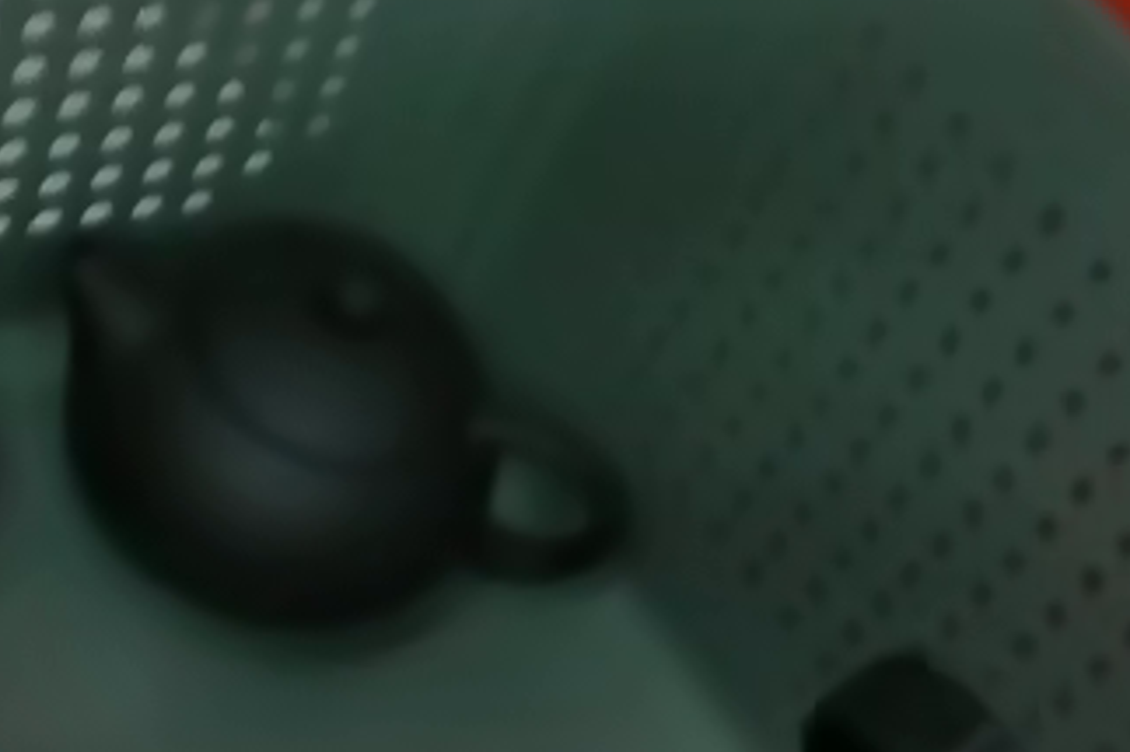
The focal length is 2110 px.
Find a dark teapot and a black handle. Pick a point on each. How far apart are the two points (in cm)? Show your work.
Dark teapot: pixel (292, 449), depth ≈ 36.4 cm
Black handle: pixel (519, 445), depth ≈ 40.5 cm
Gap across the image ≈ 4.2 cm
Depth gap = 40.5 − 36.4 = 4.1 cm
Total distance = √(gap across the image² + depth gap²) = √(4.2² + 4.1²) = 5.9 cm
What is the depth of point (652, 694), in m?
0.406
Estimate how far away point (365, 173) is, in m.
0.429
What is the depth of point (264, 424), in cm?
36.4
